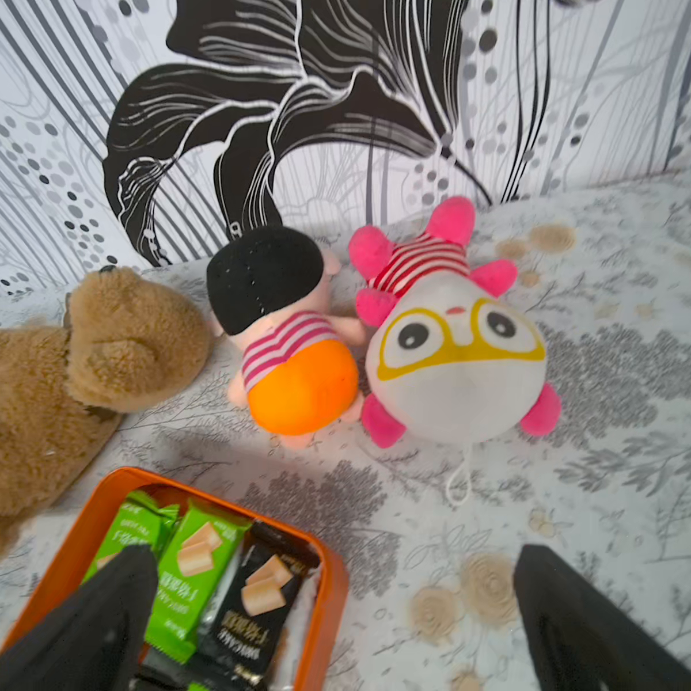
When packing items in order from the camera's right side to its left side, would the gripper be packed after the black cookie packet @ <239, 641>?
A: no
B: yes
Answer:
A: no
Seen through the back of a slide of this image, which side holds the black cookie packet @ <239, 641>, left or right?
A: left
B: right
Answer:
B: right
